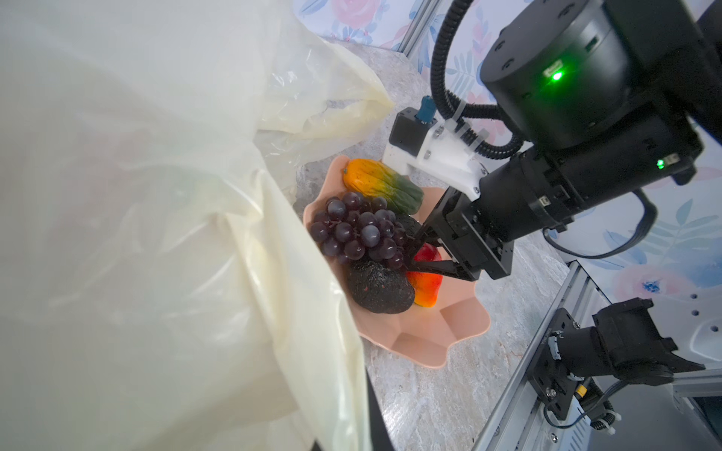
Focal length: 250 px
Question: Taking depth into account, what's the distance between the orange-green mango at [380, 186] and the dark avocado at [379, 286], in cm?
Answer: 11.8 centimeters

Question: Longest visible extent of the dark avocado at [379, 286], in cm?
Answer: 7.8 centimeters

Question: Grasp planning: width of the dark avocado at [379, 286], in cm?
Answer: 4.6 centimeters

Question: Which has the lower depth value, the dark avocado at [379, 286] or the red-yellow mango at [426, 280]?
Answer: the dark avocado

